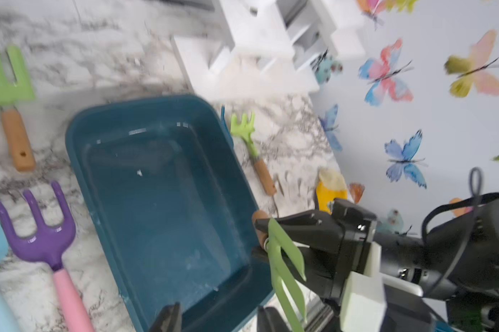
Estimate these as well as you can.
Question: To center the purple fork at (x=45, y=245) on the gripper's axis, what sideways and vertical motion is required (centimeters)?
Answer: Left by 22.3 cm, down by 12.5 cm

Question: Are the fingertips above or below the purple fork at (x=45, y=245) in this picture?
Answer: Below

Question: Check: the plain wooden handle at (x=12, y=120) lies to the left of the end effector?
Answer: Yep

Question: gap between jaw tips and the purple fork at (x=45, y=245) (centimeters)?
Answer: 31.3 cm

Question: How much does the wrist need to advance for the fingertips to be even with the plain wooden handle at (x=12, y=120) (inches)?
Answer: 10.0 in

